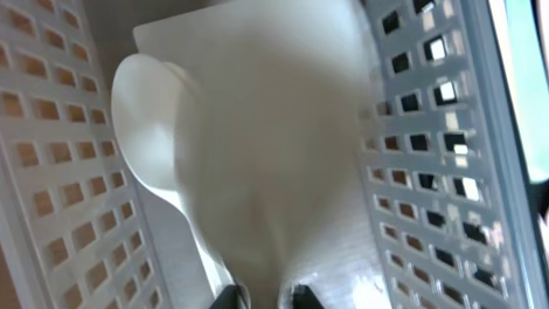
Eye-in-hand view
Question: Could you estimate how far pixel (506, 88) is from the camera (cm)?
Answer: Estimated at 9.7 centimeters.

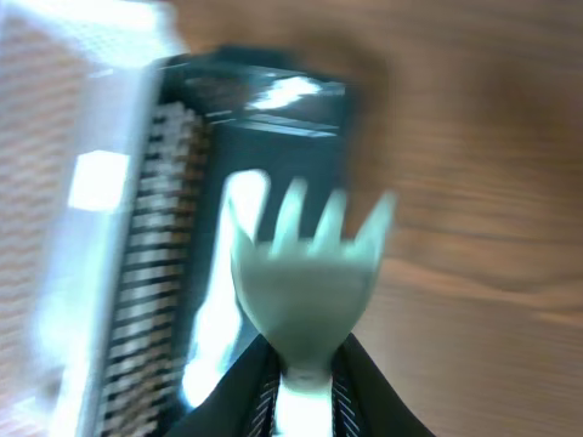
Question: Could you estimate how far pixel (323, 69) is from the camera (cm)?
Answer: Estimated at 31.4 centimeters.

